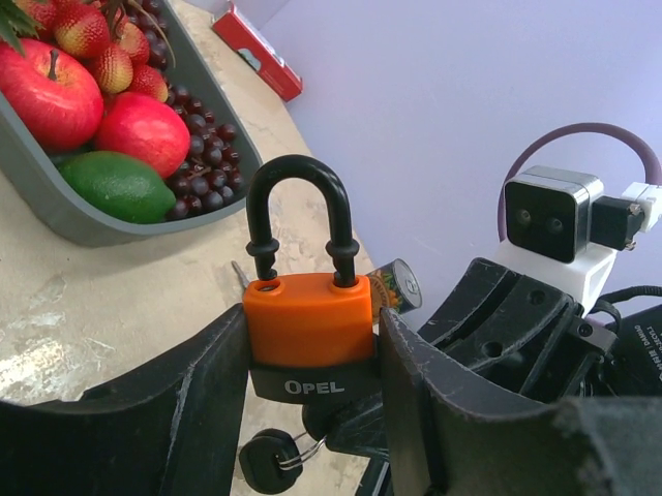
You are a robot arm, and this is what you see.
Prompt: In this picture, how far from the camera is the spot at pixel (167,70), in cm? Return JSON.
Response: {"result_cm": 46.7}

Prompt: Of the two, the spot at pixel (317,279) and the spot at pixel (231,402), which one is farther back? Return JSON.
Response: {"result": "spot at pixel (317,279)"}

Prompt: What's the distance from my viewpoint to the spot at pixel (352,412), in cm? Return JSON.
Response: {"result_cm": 15.6}

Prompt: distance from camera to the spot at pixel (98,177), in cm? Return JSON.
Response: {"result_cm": 28.6}

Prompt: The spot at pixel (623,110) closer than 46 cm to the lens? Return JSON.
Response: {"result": false}

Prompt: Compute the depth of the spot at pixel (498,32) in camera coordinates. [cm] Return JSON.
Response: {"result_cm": 64.8}

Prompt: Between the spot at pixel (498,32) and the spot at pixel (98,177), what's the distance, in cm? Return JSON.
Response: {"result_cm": 64.0}

